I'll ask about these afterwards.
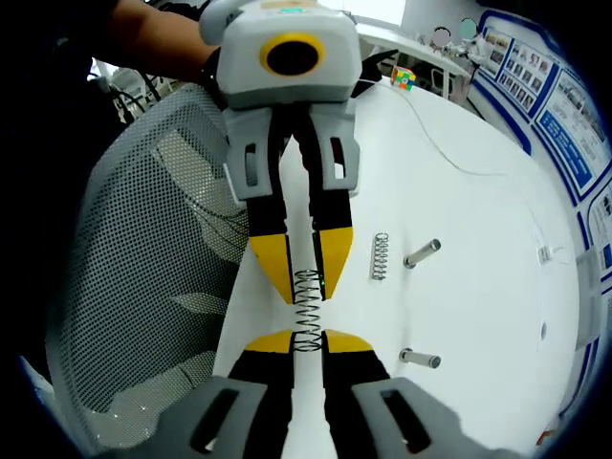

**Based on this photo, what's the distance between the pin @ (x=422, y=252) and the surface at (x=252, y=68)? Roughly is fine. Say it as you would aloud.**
Eight inches

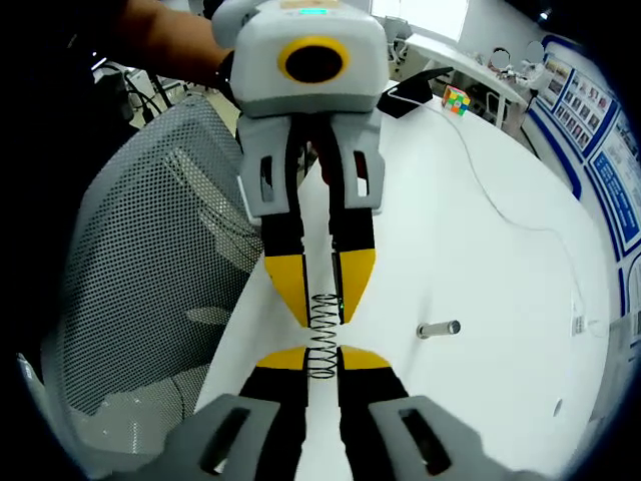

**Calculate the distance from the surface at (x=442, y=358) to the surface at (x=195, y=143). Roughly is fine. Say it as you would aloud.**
Twelve inches

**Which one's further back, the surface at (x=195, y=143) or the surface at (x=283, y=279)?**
The surface at (x=195, y=143)

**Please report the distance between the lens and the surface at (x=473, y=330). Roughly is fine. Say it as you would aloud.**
Seven inches

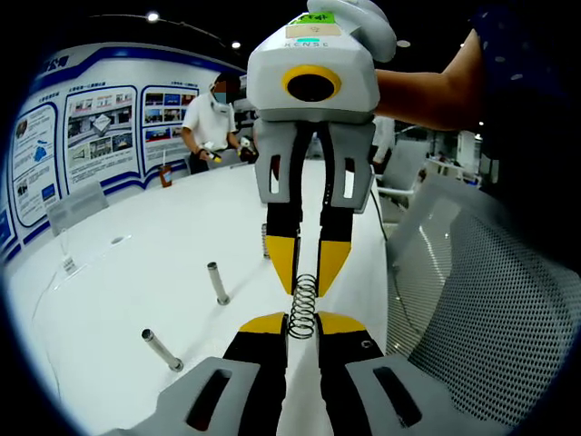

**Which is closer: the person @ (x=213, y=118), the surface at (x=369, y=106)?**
The surface at (x=369, y=106)

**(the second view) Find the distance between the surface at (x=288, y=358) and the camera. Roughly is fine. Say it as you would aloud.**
Three inches

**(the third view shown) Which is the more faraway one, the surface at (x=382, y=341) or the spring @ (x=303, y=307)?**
The surface at (x=382, y=341)

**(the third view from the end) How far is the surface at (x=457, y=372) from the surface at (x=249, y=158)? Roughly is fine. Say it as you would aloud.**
Twelve inches

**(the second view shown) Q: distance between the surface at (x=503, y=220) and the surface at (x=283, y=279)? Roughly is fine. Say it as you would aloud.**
Thirteen inches

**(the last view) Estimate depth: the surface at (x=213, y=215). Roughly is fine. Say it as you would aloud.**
Nineteen inches

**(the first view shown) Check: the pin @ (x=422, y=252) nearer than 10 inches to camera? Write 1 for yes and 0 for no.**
1

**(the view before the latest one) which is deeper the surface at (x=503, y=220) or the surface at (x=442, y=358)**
The surface at (x=503, y=220)

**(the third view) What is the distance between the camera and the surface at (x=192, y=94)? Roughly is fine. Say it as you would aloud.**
Seventy-nine inches

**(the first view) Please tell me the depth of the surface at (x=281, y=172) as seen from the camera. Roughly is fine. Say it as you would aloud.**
Ten inches

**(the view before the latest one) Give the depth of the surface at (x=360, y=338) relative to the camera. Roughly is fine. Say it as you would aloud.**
Seven inches

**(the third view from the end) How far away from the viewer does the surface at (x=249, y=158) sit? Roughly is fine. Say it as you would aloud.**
Four inches

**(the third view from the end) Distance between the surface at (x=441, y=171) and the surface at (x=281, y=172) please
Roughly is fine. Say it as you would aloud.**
Ten inches

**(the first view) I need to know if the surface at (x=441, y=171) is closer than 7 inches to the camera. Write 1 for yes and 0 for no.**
0

